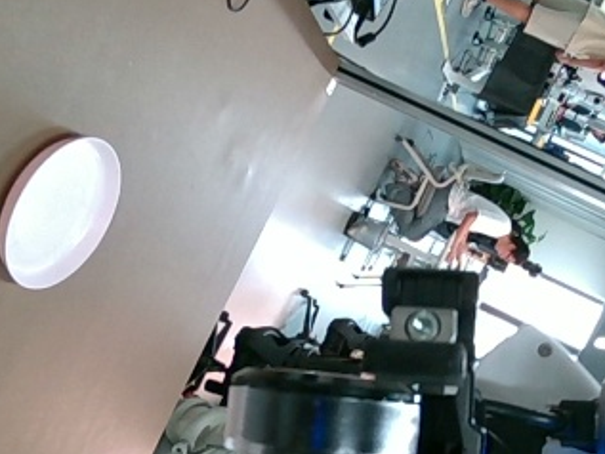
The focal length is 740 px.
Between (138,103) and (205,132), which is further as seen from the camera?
(205,132)

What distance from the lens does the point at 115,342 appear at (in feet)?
3.823

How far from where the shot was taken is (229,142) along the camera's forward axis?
1243 millimetres

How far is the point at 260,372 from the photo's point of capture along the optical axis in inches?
5.02

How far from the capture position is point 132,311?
46.37 inches

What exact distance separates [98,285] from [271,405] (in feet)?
3.147

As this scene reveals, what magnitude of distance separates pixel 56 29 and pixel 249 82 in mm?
480

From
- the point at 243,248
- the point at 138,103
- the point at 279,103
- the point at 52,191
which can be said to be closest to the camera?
the point at 52,191

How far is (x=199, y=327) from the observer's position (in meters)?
1.485

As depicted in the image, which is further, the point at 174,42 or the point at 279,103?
the point at 279,103

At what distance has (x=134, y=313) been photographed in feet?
3.899

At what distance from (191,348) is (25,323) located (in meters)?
0.593

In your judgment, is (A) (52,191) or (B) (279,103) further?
(B) (279,103)

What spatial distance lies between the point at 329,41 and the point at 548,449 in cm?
122.8

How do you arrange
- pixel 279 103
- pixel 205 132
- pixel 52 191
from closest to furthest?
pixel 52 191, pixel 205 132, pixel 279 103

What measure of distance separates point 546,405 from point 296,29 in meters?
1.095

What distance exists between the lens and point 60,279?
0.906 m

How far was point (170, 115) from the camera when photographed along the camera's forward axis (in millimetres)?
1030

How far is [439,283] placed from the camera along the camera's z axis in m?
0.268

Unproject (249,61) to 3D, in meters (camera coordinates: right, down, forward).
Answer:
(-0.079, -0.251, 1.178)

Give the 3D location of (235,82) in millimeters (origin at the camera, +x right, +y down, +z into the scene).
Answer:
(-99, -217, 1169)

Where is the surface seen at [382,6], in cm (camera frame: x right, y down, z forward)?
(15.3, -41.0, 142.4)
